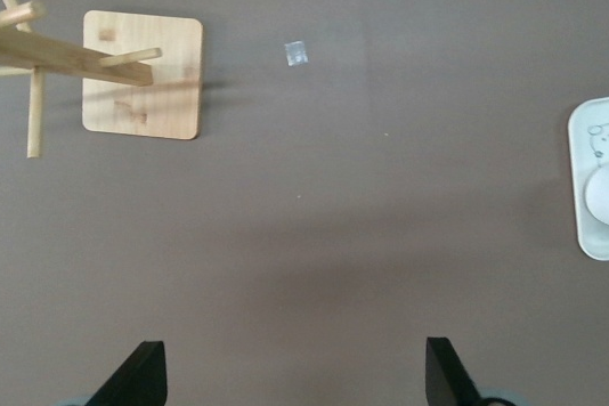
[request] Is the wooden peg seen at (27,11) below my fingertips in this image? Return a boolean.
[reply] False.
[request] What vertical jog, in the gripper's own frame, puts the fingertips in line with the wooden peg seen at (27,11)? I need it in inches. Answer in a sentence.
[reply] You'd move 6.2 inches up.
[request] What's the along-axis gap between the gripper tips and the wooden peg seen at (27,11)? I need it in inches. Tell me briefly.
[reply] About 4.6 inches, forward only.
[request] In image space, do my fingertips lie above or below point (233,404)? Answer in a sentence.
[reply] In the shot, the fingertips are above point (233,404).
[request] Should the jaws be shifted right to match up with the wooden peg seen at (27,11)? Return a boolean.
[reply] False
